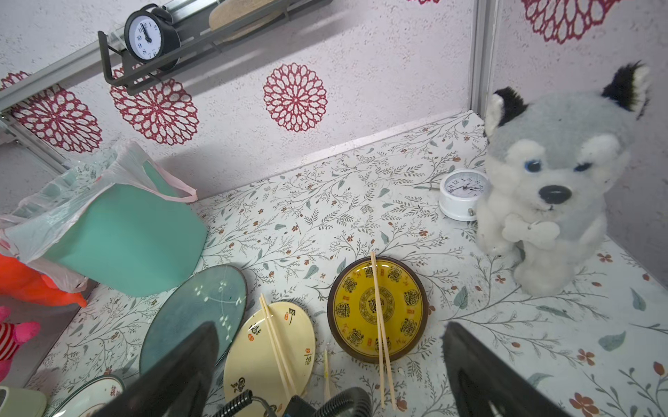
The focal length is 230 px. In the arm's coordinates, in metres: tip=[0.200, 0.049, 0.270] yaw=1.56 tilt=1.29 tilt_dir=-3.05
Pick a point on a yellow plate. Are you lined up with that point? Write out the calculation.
Yellow plate: at (347, 299)
Spot straight below the gripper: below the picture
Error right in the picture ≈ -0.070 m
Error up in the picture ≈ 0.145 m
Picture right, in the arm's axes = (cos(yaw), sin(yaw)) = (cos(1.56), sin(1.56)) = (0.011, 1.000)
Picture up, in the arm's axes = (-sin(yaw), cos(yaw)) = (-1.000, 0.011)
Move = error right · picture right + error up · picture up = -0.070 · (0.011, 1.000) + 0.145 · (-1.000, 0.011) = (-0.146, -0.068) m
New position = tip + move = (0.200, 0.049) + (-0.146, -0.068) = (0.054, -0.019) m
Distance to move = √((-0.146)² + (-0.068)²) = 0.161 m
Lined up (within 0.02 m)? 0.161 ≥ 0.02, so no
